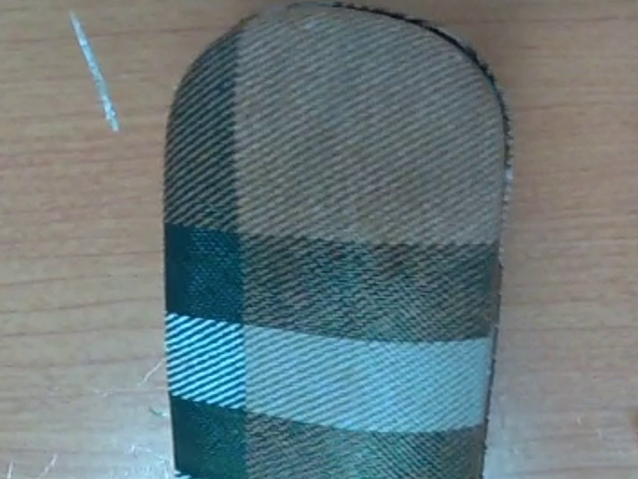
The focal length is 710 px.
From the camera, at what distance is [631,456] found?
154mm

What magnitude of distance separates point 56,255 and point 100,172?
0.074ft

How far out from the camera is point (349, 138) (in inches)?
4.41

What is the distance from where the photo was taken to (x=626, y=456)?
6.09 inches

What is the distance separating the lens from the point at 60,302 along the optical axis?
0.551ft

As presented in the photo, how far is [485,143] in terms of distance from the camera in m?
0.11

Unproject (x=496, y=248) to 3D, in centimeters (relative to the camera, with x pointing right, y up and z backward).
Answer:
(3.0, -0.2, -11.6)

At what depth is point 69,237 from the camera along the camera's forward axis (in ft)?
0.54

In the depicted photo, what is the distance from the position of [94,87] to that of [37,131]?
17mm

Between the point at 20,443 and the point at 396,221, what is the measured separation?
0.400ft

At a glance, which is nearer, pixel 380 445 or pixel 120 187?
pixel 380 445

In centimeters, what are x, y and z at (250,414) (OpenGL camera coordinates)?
(-1.2, -3.1, -12.5)

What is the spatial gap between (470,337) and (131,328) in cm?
8.5

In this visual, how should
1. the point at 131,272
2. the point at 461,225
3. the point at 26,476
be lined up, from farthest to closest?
1. the point at 26,476
2. the point at 131,272
3. the point at 461,225

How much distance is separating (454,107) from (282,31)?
1.18 inches

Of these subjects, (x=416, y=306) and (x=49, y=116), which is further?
(x=49, y=116)

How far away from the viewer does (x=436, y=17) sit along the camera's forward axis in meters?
0.14

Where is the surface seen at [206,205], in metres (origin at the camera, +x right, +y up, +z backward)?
(-0.018, 0.006, -0.120)

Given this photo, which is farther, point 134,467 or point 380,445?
point 134,467

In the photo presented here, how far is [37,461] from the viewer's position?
18.1cm

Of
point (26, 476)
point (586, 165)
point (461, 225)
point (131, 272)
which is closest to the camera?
point (461, 225)

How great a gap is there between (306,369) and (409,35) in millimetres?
57

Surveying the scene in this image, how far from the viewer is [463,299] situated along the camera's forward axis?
4.50 inches
